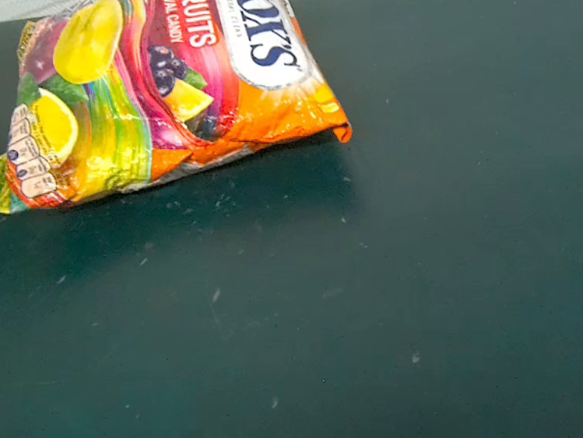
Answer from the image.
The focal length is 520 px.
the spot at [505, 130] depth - 0.269 metres
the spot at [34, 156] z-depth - 0.261 metres
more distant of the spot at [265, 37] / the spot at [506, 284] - the spot at [265, 37]
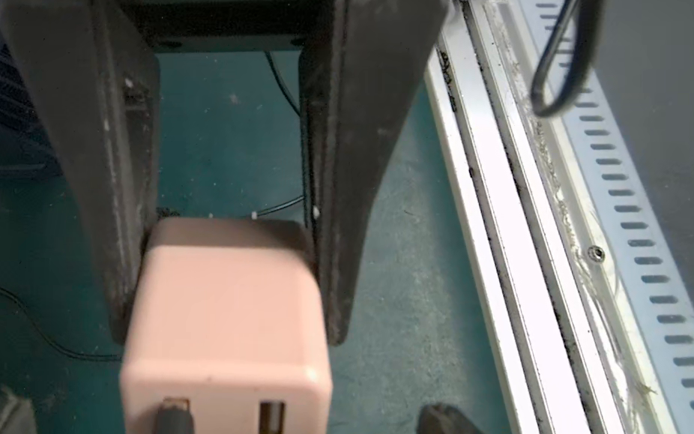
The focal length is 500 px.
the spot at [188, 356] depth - 0.096 metres
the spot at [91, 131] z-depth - 0.095 metres
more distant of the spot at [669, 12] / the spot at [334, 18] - the spot at [669, 12]
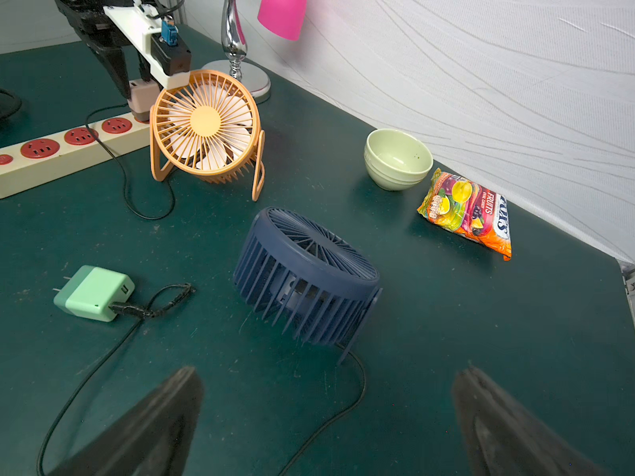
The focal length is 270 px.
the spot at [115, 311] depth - 0.269 metres
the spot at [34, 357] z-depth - 0.244 metres
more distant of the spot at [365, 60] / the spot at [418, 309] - the spot at [365, 60]
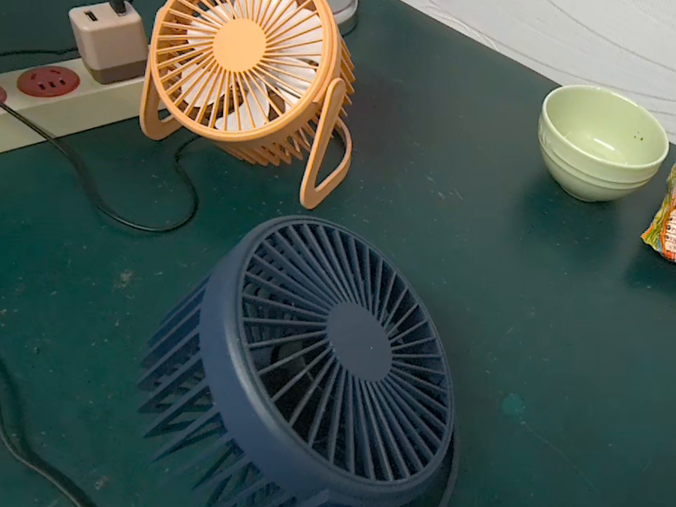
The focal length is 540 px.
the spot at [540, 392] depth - 0.339 metres
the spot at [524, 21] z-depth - 0.608 metres
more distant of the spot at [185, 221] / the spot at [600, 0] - the spot at [600, 0]
